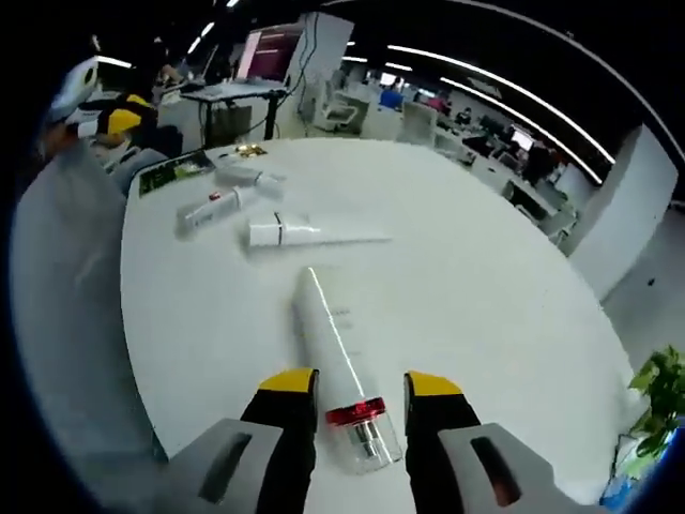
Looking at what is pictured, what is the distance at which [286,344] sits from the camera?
0.176 meters

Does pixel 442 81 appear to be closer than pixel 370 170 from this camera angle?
No

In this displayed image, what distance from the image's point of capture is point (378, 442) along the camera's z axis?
115 millimetres

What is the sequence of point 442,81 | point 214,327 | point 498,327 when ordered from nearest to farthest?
point 214,327
point 498,327
point 442,81

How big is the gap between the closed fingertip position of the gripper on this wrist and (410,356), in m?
0.090

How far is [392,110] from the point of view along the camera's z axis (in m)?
2.227

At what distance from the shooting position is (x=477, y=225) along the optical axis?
477mm

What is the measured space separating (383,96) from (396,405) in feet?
10.794

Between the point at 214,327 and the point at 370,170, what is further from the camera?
the point at 370,170

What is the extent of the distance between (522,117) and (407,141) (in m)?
3.596

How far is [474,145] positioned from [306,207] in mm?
2593

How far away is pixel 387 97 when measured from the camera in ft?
7.784

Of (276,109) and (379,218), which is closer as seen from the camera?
(379,218)

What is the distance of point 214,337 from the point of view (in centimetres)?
15.6

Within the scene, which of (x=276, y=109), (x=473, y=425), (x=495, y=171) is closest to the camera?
(x=473, y=425)

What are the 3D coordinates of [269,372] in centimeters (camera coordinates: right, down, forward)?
(-6.9, 8.2, 15.5)

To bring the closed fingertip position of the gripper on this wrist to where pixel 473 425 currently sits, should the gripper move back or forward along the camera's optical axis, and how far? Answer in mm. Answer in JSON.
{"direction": "back", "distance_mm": 72}

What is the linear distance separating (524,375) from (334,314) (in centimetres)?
27.6

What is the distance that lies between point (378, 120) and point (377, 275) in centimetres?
285.4

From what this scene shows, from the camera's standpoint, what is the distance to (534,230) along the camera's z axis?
709 millimetres

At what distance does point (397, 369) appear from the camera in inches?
7.45

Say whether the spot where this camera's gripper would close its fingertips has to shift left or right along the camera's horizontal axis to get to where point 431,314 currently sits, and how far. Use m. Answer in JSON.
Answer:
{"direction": "right", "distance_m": 0.075}

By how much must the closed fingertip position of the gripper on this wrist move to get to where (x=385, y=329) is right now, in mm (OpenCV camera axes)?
(17, 5, 89)

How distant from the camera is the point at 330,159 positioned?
1.570ft

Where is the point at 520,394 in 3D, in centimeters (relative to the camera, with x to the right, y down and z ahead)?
(20.8, 16.1, 19.8)

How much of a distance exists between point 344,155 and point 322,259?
1.249 ft

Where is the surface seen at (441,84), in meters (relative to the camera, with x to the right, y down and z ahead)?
(1.849, -4.028, 3.471)
